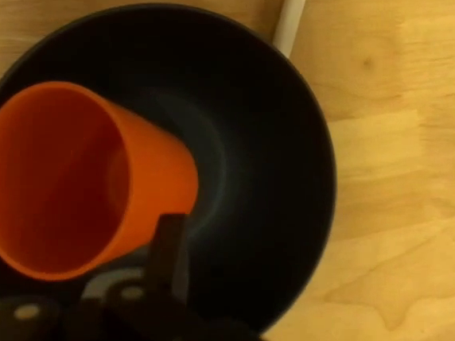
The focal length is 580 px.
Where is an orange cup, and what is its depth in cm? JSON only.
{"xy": [86, 170], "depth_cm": 30.9}
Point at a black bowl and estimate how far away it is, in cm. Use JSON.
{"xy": [177, 63], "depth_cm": 30.3}
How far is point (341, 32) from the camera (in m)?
0.351
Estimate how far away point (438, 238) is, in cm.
40.0
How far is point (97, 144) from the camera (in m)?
0.310
